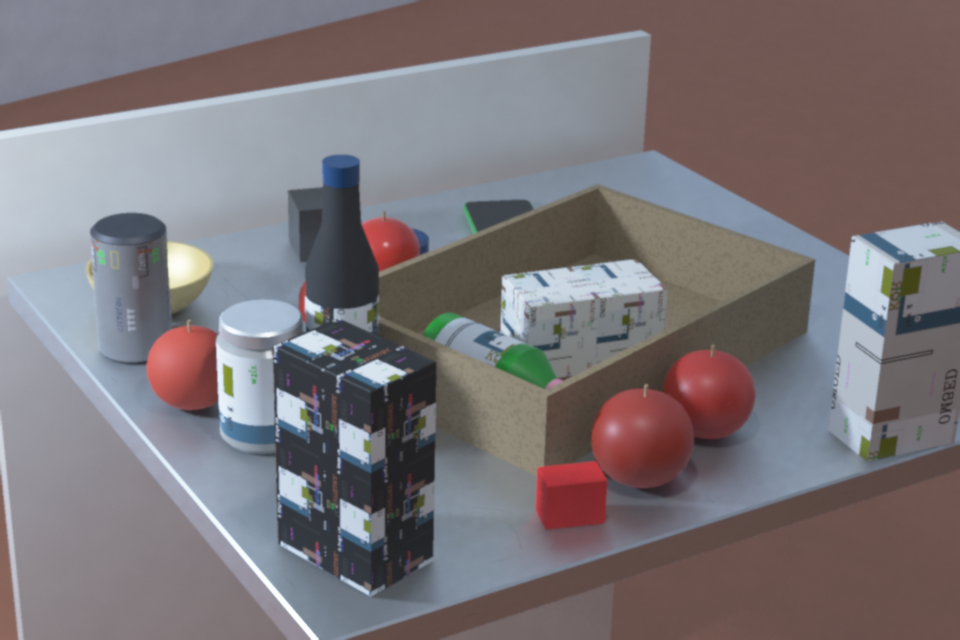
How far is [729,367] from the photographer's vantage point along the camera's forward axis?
1.51m

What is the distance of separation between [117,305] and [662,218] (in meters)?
0.54

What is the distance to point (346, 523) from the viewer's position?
1311 mm

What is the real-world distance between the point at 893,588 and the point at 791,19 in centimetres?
298.1

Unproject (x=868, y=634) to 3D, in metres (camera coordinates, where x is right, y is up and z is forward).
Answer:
(0.557, -0.451, 2.636)

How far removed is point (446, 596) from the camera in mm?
1323

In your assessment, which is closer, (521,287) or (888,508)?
(521,287)

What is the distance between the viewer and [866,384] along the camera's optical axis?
1.49 metres

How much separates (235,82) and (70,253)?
2.97m

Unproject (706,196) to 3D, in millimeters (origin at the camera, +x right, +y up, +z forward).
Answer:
(250, 136, 2031)

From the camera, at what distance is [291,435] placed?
1.32 metres

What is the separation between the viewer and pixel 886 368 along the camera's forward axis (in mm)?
1475

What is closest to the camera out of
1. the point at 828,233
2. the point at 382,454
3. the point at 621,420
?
the point at 382,454

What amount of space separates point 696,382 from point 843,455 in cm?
13.9

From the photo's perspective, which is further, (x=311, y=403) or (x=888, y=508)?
(x=888, y=508)

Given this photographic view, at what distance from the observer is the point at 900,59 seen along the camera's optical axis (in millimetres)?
5092

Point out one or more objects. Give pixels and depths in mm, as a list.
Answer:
- box [899, 343]: 1470 mm
- jar [251, 370]: 1459 mm

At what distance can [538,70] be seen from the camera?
2073mm
